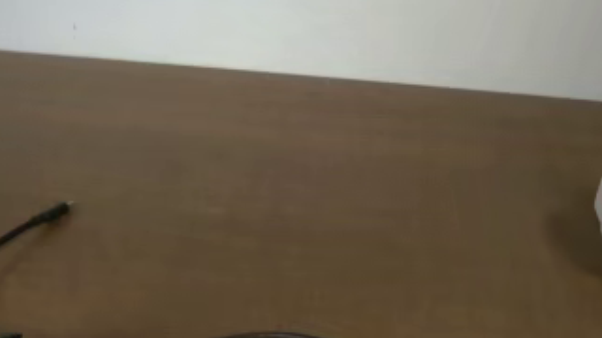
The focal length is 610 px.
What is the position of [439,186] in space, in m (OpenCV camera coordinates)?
(0.104, 0.013, 0.457)

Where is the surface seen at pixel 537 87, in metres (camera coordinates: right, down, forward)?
(0.237, -0.082, 0.600)

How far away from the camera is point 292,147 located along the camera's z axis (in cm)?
50.5

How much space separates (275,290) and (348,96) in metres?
0.280

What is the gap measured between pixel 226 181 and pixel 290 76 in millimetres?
213

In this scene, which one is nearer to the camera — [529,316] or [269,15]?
[529,316]

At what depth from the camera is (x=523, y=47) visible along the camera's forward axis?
0.581 metres

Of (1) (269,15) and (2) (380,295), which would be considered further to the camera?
(1) (269,15)

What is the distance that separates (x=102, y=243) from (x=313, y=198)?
0.145 metres

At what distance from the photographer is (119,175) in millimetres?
464

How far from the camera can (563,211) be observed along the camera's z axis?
43.2 cm

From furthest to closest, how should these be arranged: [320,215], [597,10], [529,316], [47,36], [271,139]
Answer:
[47,36]
[597,10]
[271,139]
[320,215]
[529,316]

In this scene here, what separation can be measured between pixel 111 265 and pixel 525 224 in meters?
0.274

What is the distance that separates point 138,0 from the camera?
626mm

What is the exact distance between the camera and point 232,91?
0.601m

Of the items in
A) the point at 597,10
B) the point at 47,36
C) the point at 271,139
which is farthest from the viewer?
the point at 47,36

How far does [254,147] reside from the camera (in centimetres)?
50.4

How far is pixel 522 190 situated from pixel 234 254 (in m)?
0.221

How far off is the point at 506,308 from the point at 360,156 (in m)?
0.186

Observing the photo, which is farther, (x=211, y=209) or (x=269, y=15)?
(x=269, y=15)

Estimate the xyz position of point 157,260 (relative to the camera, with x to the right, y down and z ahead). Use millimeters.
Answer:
(-88, 56, 381)

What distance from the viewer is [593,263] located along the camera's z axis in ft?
1.248

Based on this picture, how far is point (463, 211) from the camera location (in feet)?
1.411
